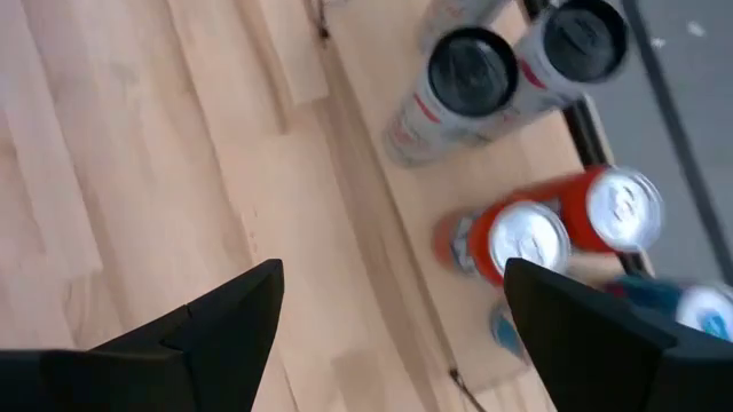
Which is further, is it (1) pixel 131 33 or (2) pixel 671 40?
(2) pixel 671 40

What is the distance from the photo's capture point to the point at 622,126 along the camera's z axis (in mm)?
1360

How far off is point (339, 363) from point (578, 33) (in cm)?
35.1

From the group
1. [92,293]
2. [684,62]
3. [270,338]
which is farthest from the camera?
[684,62]

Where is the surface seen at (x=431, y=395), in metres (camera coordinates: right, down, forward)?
(0.070, 0.200, 0.394)

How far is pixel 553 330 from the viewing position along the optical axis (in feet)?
0.276

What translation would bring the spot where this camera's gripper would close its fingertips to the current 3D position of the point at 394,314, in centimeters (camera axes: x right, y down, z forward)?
(2.0, 9.4, 28.7)

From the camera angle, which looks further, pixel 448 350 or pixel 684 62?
pixel 684 62

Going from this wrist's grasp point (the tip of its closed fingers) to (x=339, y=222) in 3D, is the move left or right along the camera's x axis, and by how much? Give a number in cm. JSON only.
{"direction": "left", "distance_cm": 3.9}

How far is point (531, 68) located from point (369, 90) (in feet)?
0.556

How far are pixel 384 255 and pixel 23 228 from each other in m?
0.362

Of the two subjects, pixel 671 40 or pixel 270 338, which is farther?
pixel 671 40

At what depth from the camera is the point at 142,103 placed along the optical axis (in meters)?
0.384

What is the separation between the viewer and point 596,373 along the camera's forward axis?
71mm

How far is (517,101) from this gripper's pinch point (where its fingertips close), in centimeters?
19.7

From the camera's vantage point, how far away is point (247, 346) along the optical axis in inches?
3.20

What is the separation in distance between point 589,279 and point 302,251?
0.296 metres

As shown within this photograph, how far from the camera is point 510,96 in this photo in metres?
0.213

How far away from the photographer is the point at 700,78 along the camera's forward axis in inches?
55.45

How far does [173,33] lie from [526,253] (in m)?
0.407

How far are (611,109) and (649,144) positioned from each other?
199mm

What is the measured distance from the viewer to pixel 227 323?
2.81 inches

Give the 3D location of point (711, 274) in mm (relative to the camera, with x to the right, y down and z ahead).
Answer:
(1286, 243, 1366)

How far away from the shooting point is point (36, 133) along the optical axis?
0.371 meters

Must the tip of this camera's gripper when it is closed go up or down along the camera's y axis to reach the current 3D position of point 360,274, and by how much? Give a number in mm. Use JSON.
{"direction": "down", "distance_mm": 51}

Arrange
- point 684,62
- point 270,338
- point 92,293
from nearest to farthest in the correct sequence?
point 270,338, point 92,293, point 684,62

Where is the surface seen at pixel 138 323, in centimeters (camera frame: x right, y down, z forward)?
(-22.9, 11.5, 36.9)
